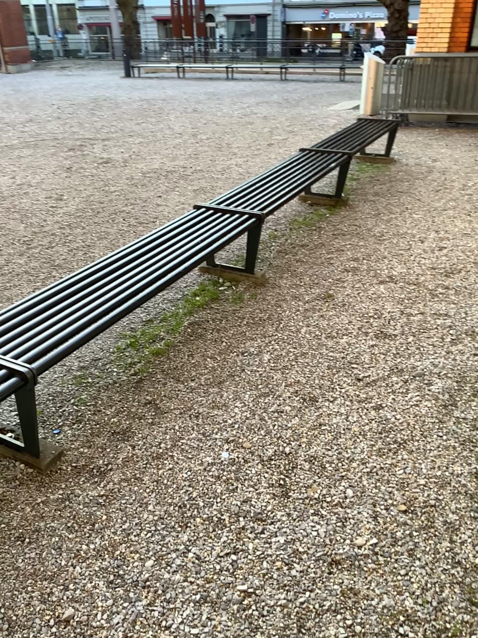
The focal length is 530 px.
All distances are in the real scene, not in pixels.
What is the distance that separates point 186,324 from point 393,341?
1219 millimetres

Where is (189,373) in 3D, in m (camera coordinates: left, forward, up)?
(0.25, 2.73, -0.32)

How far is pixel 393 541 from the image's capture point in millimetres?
1817

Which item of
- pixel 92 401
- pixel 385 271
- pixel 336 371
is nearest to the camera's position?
pixel 92 401

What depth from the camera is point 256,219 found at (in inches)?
140

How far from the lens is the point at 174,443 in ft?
7.45

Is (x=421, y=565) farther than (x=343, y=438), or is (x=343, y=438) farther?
(x=343, y=438)

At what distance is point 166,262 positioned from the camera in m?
2.84

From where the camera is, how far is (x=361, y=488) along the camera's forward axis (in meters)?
2.03

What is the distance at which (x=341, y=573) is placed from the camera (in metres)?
1.72

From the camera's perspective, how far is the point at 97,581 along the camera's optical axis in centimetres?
170

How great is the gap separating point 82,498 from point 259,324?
1517mm

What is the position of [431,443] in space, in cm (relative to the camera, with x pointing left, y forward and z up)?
(-82, 223, -56)

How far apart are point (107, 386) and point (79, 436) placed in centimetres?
38

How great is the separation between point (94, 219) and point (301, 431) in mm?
3208

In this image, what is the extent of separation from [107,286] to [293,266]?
5.70 ft

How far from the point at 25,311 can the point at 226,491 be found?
1188mm

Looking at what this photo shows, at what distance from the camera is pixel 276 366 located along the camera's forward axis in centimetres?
278

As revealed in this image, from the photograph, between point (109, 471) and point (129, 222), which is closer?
point (109, 471)

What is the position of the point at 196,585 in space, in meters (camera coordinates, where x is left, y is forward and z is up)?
(0.13, 1.68, -0.87)

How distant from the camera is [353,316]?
324 cm

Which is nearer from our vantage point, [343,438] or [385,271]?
[343,438]

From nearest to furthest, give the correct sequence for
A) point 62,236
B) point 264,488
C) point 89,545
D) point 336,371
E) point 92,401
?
point 89,545, point 264,488, point 92,401, point 336,371, point 62,236
